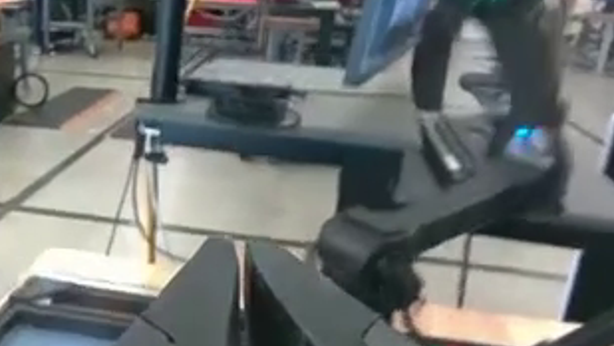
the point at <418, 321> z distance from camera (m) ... 0.740
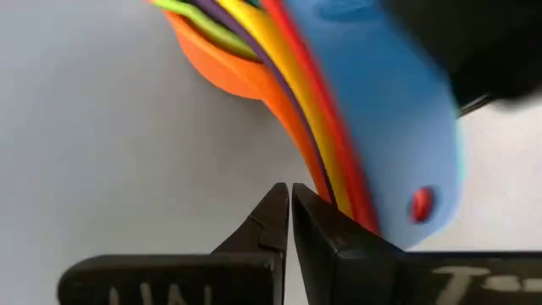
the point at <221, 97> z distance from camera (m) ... 0.133
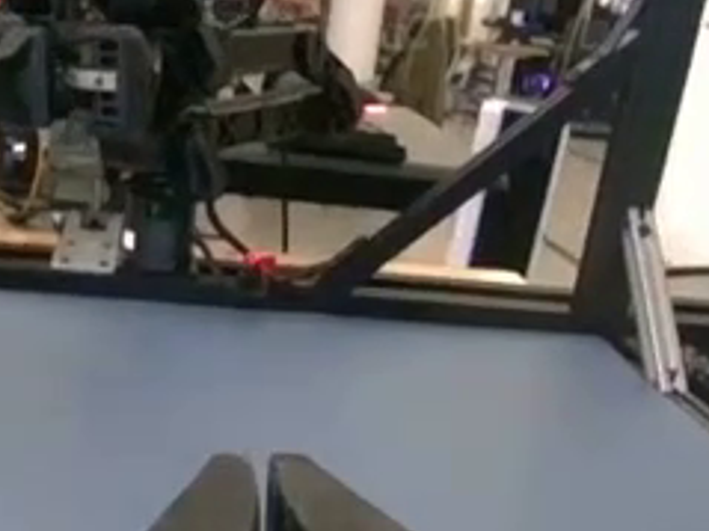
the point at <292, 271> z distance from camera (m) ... 0.800
